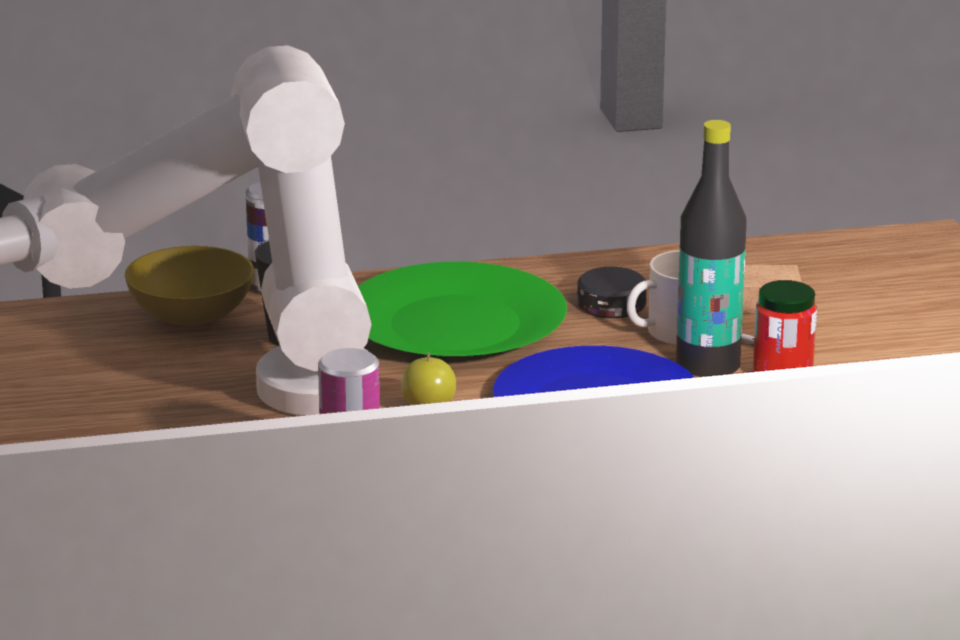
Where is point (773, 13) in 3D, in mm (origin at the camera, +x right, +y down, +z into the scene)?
(681, -711, 6522)

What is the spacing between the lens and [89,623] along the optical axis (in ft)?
8.782

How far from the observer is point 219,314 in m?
3.378

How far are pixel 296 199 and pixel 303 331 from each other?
6.06 inches

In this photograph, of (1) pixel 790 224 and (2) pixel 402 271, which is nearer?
(2) pixel 402 271

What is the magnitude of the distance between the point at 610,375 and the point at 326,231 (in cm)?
39.0

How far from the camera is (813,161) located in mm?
5699

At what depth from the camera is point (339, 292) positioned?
3.135 meters

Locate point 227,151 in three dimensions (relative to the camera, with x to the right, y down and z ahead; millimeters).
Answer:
(-277, -185, 3086)

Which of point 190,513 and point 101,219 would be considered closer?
point 190,513

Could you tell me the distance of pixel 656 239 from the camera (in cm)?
534.3

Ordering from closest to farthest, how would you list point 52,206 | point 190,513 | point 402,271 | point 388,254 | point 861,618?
point 190,513
point 861,618
point 52,206
point 402,271
point 388,254

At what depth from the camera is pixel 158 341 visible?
11.038 feet

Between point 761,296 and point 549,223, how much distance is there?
2.212m

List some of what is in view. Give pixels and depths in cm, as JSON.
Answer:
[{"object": "bowl", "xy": [189, 283], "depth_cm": 347.6}, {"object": "can", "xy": [609, 291], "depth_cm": 341.0}]

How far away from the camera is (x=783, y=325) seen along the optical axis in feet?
10.510

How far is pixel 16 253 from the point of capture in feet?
10.338

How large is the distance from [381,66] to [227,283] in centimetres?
278.7
